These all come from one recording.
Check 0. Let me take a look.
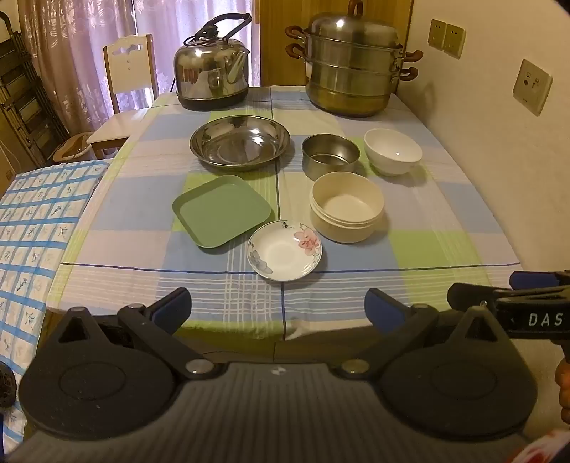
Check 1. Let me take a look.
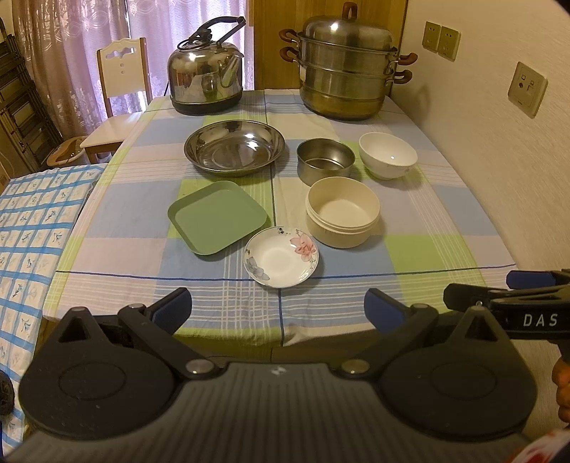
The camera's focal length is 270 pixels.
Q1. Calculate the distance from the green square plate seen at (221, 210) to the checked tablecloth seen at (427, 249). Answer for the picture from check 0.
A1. About 346mm, straight-line.

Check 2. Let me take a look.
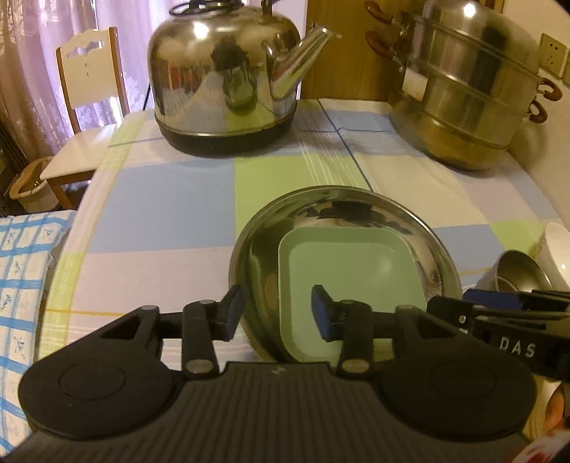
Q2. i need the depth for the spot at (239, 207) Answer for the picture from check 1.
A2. Roughly 448mm.

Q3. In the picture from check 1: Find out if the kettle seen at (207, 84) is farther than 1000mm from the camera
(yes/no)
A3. no

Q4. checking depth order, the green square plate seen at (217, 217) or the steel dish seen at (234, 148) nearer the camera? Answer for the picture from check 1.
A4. The green square plate is closest.

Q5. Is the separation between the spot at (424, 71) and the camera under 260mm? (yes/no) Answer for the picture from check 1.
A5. no

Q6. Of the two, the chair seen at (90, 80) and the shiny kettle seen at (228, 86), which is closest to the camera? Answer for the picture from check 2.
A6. the shiny kettle

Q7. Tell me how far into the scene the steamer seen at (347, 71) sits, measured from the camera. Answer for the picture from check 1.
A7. About 559mm from the camera.

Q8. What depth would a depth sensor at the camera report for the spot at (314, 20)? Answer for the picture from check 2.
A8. Somewhere near 368mm.

